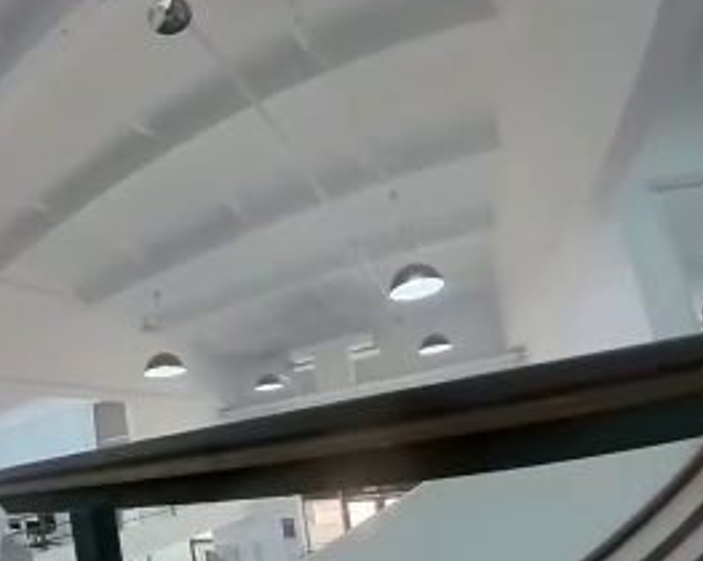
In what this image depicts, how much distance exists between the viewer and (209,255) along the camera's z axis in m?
4.642

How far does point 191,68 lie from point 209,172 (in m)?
1.068

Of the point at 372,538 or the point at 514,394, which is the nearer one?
the point at 514,394

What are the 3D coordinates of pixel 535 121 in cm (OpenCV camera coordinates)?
(140.0, -125.7, 317.9)

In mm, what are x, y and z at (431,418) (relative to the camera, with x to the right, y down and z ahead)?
(68, 108, 319)

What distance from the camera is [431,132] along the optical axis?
4066 mm

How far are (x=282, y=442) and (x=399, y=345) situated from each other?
5.866m

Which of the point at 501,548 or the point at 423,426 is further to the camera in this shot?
the point at 501,548

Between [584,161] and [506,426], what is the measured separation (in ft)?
9.427

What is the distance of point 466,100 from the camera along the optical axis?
3.768m

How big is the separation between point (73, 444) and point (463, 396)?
5667mm

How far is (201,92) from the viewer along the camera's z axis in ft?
10.233

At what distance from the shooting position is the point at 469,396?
32.2 cm

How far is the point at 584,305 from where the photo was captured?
346.6cm

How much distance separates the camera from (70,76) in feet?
8.198

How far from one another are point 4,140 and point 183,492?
3.671 metres

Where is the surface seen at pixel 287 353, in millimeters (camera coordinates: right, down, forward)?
(-980, 1106, 6168)

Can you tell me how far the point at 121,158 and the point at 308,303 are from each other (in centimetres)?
324.3

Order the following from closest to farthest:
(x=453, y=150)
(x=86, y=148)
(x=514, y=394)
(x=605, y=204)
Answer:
(x=514, y=394)
(x=605, y=204)
(x=86, y=148)
(x=453, y=150)

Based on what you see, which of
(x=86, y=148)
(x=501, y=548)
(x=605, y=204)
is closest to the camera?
(x=501, y=548)

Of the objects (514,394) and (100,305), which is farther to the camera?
(100,305)

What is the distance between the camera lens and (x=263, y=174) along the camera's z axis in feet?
13.256

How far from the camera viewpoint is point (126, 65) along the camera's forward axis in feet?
8.692
